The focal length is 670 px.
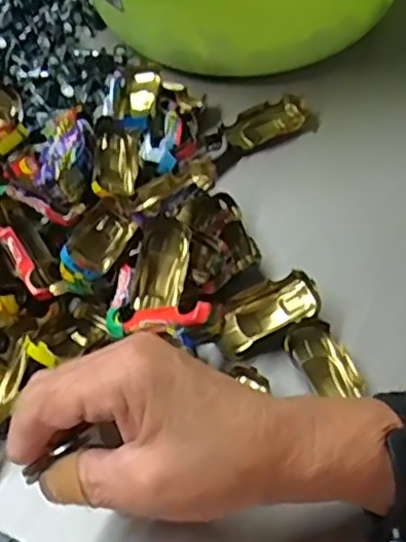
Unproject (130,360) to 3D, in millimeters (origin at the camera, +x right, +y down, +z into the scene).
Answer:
(-27, 33, 247)

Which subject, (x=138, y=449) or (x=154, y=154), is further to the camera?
(x=154, y=154)

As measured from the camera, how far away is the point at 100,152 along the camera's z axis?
0.45 metres

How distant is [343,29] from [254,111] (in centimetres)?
9.4

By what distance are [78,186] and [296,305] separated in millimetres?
156

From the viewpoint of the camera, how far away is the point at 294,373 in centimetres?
36.8

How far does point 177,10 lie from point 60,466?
347mm

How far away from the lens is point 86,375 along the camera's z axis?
0.817 feet

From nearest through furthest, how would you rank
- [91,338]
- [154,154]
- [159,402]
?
[159,402] < [91,338] < [154,154]

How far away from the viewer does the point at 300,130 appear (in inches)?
19.63

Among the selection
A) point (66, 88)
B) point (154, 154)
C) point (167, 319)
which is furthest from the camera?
point (66, 88)

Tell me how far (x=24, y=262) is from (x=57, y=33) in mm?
280

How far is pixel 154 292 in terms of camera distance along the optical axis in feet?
1.28

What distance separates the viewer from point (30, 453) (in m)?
0.26

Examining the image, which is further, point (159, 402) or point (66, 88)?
point (66, 88)

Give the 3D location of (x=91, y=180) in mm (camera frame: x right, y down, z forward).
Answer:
(-71, -58, 429)

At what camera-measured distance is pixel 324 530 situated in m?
0.31

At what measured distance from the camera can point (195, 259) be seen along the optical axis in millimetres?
405

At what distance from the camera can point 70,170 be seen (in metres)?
0.42

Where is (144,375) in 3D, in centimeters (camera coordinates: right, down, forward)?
(-2.1, 3.8, 24.3)

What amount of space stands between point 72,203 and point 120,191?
0.107ft

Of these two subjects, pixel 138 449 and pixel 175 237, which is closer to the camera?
pixel 138 449

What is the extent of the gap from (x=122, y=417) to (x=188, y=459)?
29 millimetres
